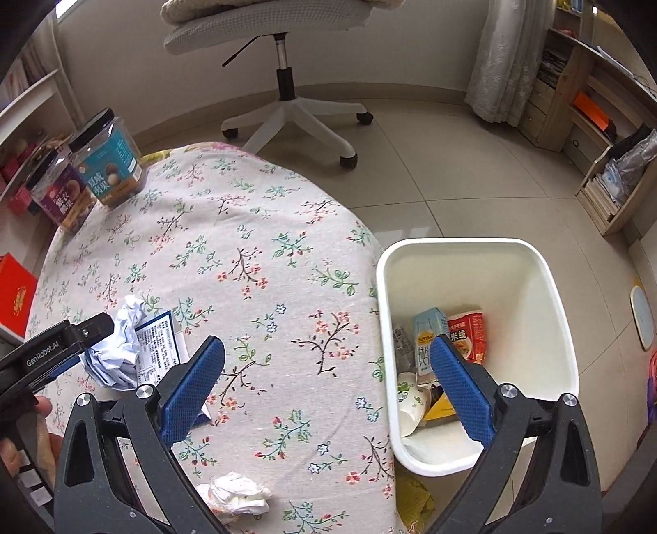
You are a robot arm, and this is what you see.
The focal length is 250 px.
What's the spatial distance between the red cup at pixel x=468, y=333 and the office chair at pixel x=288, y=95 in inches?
32.1 in
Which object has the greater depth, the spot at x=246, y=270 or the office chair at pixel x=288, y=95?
the office chair at pixel x=288, y=95
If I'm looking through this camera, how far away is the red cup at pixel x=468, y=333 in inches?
13.4 in
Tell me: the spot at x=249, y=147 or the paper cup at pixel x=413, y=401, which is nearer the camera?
the paper cup at pixel x=413, y=401
